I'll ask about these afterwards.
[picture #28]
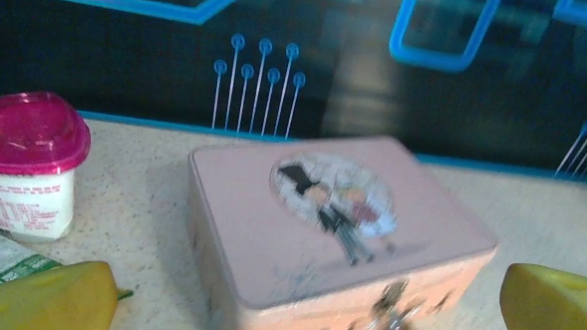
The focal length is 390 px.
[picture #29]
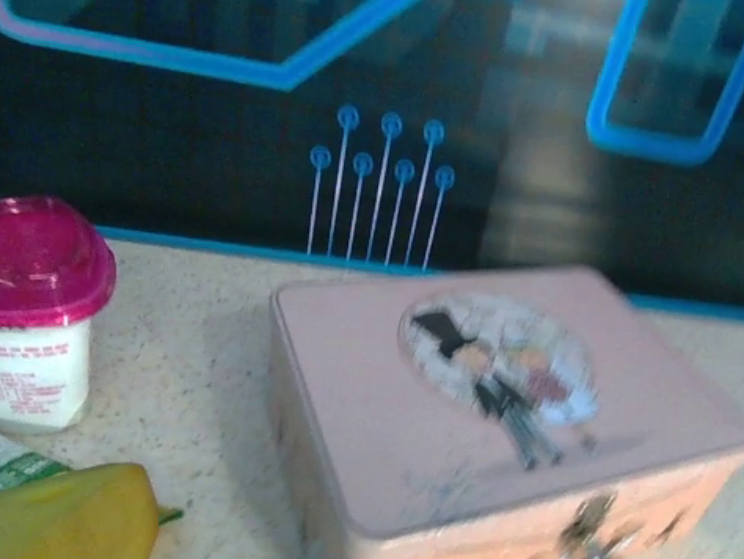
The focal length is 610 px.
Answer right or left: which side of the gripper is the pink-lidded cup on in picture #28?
Left.

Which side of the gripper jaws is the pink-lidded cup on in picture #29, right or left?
Left.

